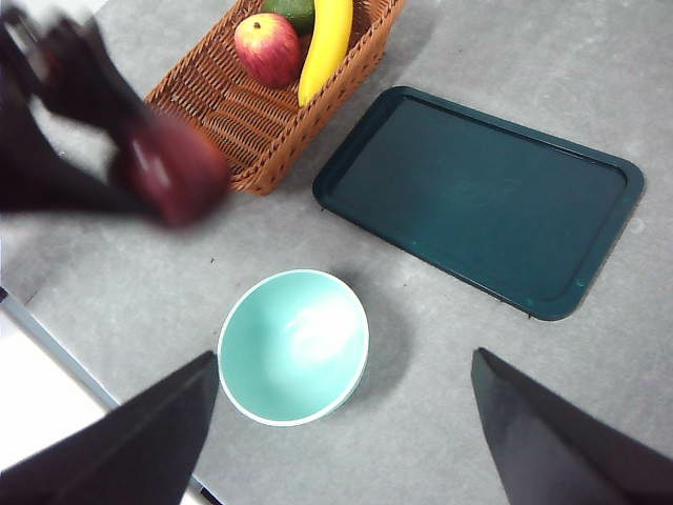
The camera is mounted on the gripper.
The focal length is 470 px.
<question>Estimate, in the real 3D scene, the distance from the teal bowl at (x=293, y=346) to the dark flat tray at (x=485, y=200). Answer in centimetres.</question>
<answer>21.6</answer>
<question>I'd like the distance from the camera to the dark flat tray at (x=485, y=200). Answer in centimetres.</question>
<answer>43.0</answer>
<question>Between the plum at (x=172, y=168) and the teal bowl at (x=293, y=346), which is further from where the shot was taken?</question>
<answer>teal bowl</answer>
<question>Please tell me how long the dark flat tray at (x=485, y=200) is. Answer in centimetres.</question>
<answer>26.9</answer>
